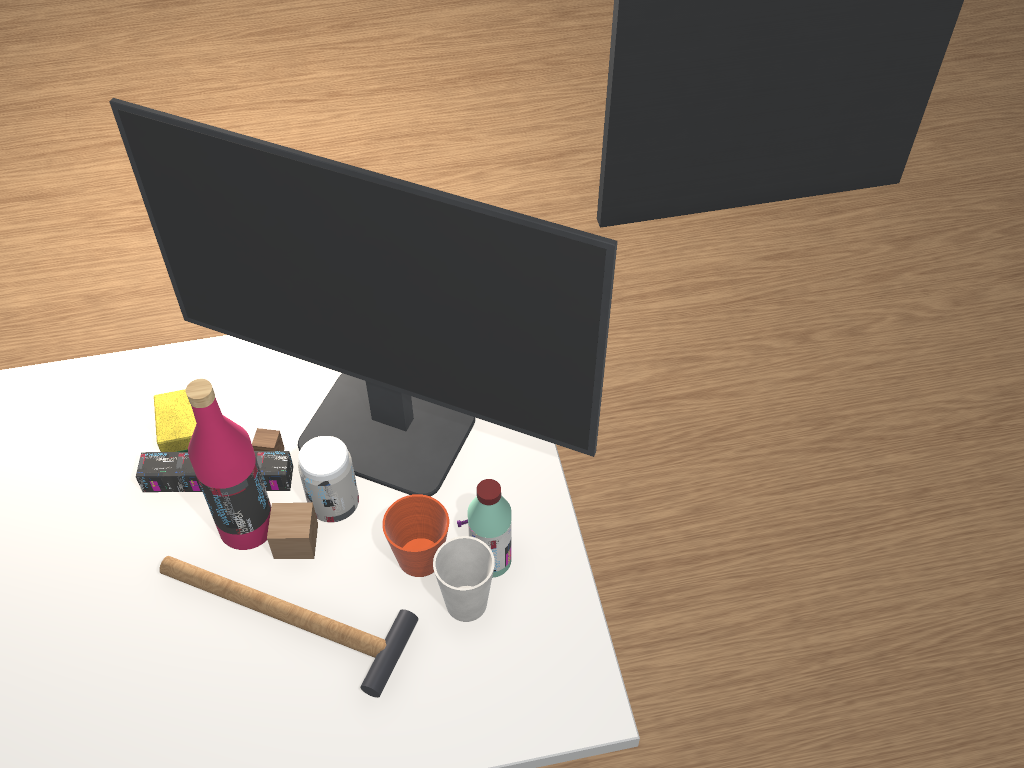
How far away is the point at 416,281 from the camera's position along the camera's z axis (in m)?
1.336

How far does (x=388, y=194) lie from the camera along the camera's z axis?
1.241 meters

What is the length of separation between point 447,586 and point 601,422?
110.1 cm

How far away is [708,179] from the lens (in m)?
2.726

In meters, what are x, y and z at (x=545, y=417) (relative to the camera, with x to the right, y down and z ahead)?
(0.043, 0.043, 1.440)

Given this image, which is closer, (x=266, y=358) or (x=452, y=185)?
(x=266, y=358)

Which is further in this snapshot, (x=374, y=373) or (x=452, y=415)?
(x=452, y=415)

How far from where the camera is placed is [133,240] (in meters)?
2.755

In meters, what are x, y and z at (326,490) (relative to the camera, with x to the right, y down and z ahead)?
(-0.241, 0.138, 1.467)

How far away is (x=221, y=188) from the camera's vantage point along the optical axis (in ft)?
4.425

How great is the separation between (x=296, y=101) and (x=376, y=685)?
82.95 inches

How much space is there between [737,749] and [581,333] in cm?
102.7

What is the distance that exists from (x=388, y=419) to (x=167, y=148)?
0.489 m

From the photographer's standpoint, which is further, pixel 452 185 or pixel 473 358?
pixel 452 185

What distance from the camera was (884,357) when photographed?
2.525 metres

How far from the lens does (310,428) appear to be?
162.2cm

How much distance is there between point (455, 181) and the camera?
2.887m
